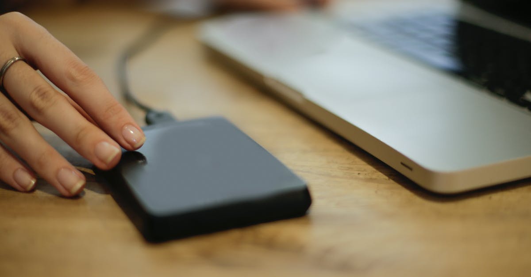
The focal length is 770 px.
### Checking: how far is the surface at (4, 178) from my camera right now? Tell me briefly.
Roughly 38.3 centimetres.

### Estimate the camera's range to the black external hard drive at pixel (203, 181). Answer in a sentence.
The depth is 35.2 centimetres.

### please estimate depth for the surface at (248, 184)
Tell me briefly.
35.1 centimetres or so.

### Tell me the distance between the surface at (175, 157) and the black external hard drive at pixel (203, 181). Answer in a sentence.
I get 2.8 centimetres.

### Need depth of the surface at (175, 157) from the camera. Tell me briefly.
Around 37.3 centimetres.

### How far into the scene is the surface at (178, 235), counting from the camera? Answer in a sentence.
The surface at (178, 235) sits about 34.1 centimetres away.

